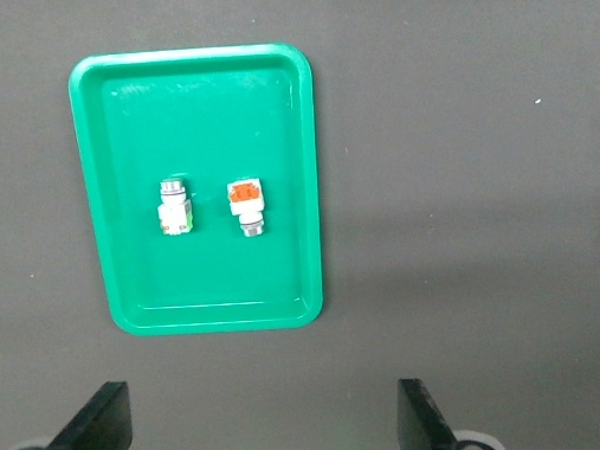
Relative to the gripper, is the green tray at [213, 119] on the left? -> yes
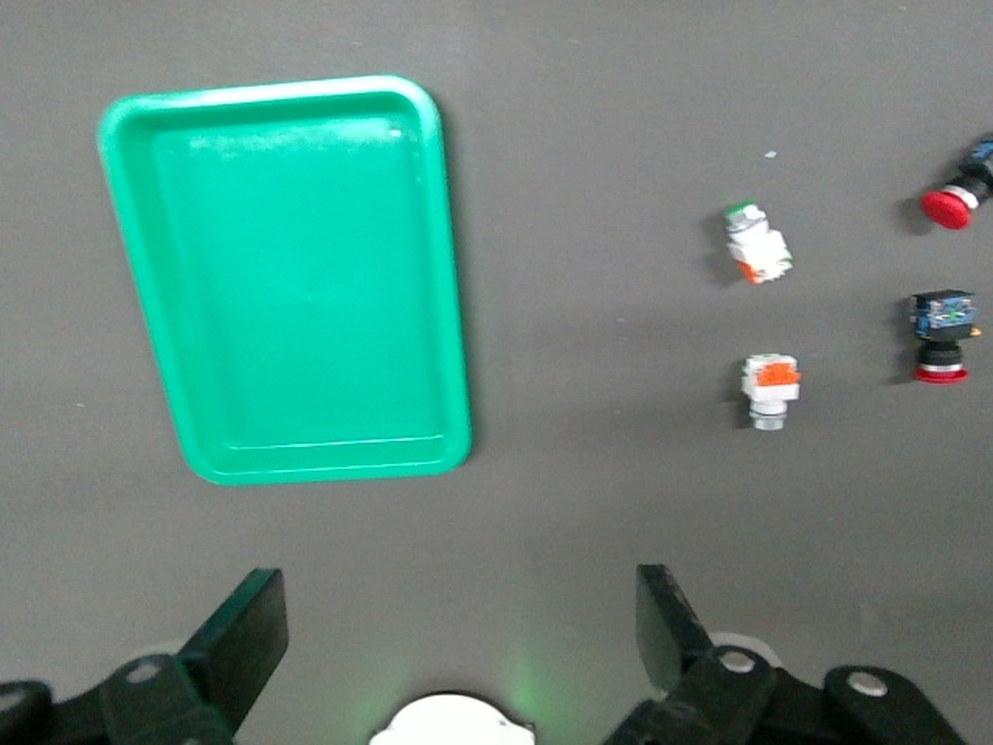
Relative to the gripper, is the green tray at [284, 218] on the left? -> yes
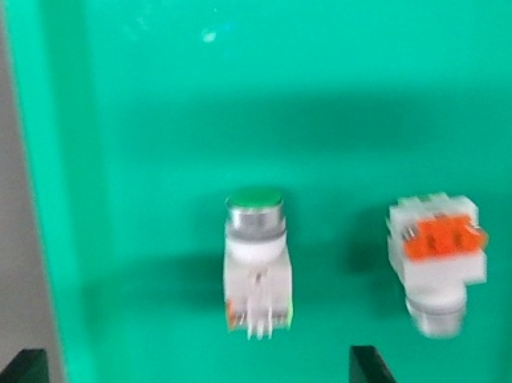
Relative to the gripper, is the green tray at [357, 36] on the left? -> no
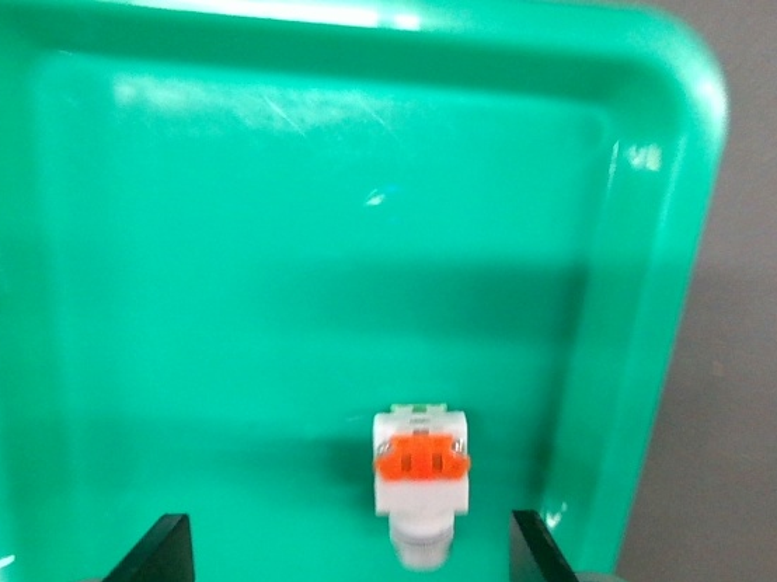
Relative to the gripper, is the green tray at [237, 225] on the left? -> yes
